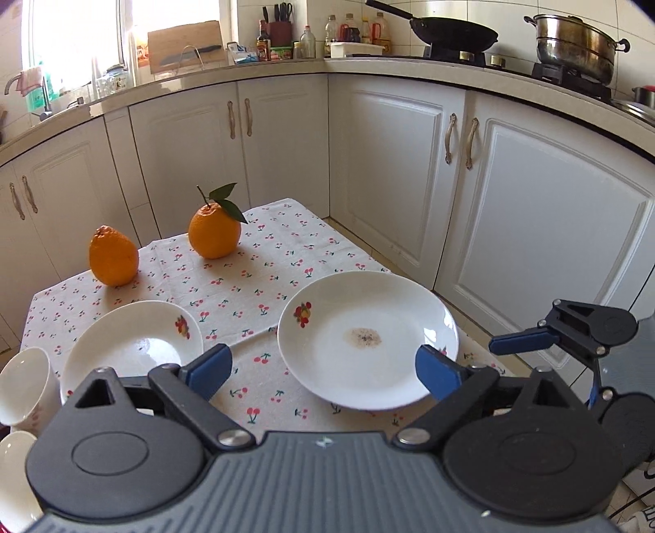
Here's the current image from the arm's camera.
**How far does the camera sit from pixel (186, 417)? Report lengths in centimetres. Format: JSON**
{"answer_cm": 6.4}

**Along the viewing direction, how far away is pixel (233, 197)? Report lengths in centimetres. Format: JSON**
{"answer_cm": 112.8}

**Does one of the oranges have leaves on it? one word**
Yes

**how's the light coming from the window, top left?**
Bright, overexposed daylight

**I'm trying to tell which is farther from the camera, pixel (463, 170) or the plate at (369, 340). Format: JSON**
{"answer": "pixel (463, 170)"}

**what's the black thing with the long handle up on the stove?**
It's a frying pan or wok.

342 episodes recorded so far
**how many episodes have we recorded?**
342 episodes have been recorded so far.

